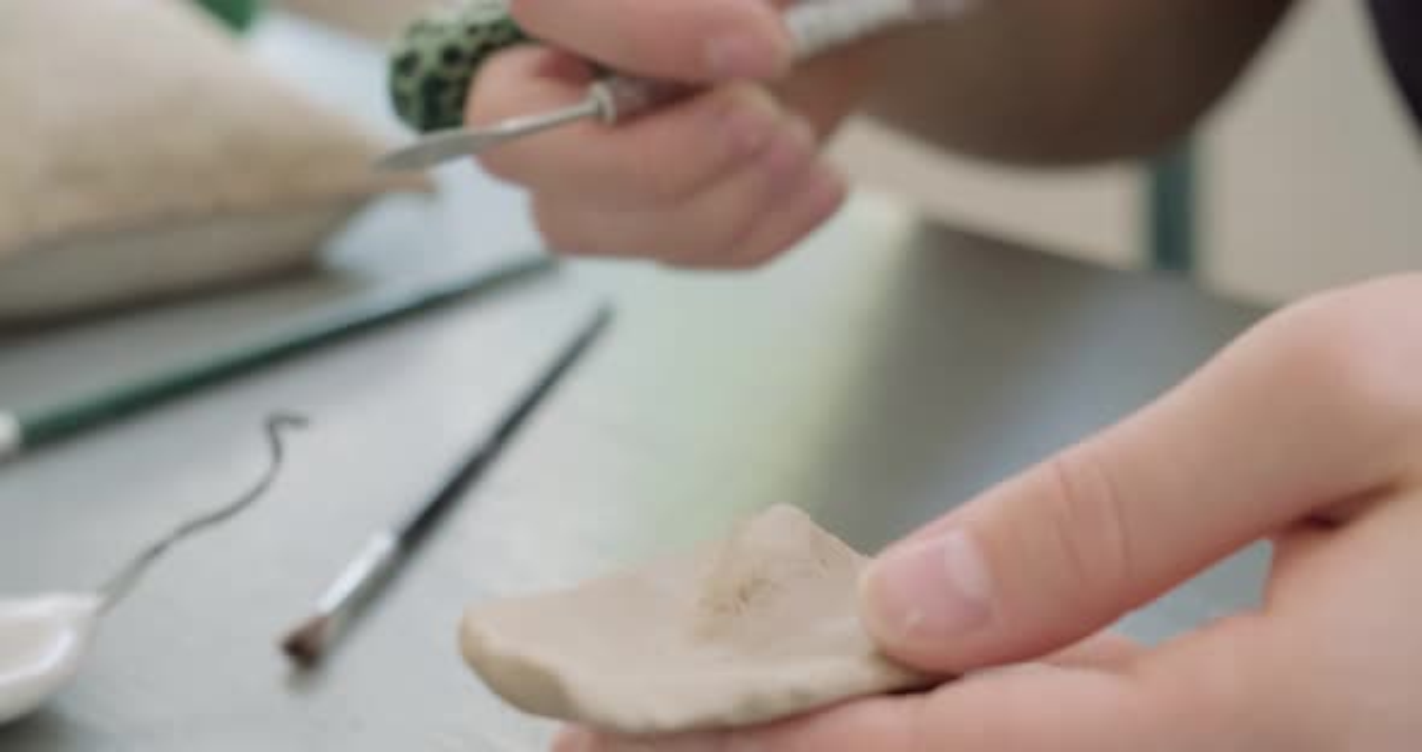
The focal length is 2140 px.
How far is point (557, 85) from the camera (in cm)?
48.4
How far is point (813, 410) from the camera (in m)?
0.483
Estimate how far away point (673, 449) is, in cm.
46.4
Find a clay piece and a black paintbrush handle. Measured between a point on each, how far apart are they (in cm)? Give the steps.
Clay piece: pixel (692, 637), depth ≈ 32.0 cm
Black paintbrush handle: pixel (500, 435), depth ≈ 46.3 cm
Gap in the image plane ≈ 5.0 cm
Depth gap = 46.3 - 32.0 = 14.3 cm
Distance = √(gap in the image plane² + depth gap²) = √(5.0² + 14.3²) = 15.1 cm
